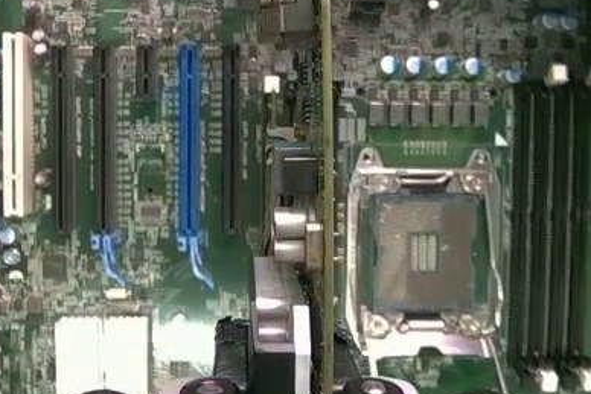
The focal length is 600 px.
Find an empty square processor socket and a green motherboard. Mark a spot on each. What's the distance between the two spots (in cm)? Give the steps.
Empty square processor socket: pixel (422, 247), depth ≈ 29.5 cm
Green motherboard: pixel (143, 12), depth ≈ 29.0 cm
Gap in the image plane ≈ 17.8 cm
Depth gap = 29.5 − 29.0 = 0.5 cm
Straight-line distance = √(gap in the image plane² + depth gap²) = √(17.8² + 0.5²) = 17.8 cm
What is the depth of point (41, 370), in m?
0.293
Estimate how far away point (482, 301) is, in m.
0.296
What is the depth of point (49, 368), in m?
0.293
